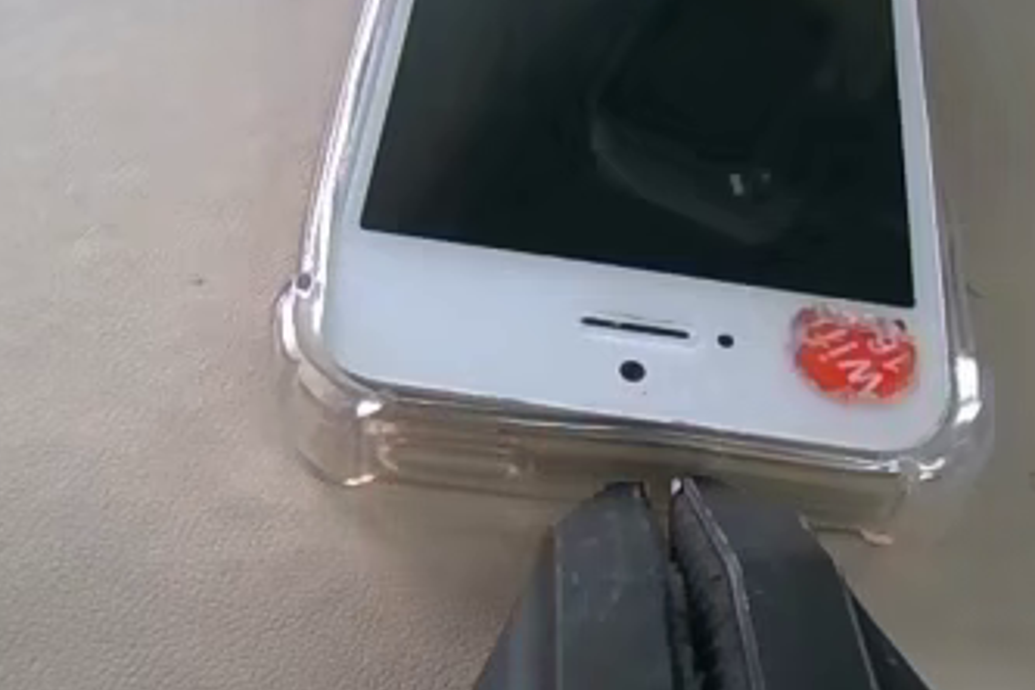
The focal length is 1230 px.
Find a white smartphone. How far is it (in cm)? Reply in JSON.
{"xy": [604, 231], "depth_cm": 10.7}
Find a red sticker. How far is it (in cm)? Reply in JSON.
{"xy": [853, 355], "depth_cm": 10.5}
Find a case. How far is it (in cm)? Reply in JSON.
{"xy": [365, 433], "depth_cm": 10.0}
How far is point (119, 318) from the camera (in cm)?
11.2
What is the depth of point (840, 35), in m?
0.129
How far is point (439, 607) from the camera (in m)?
0.098
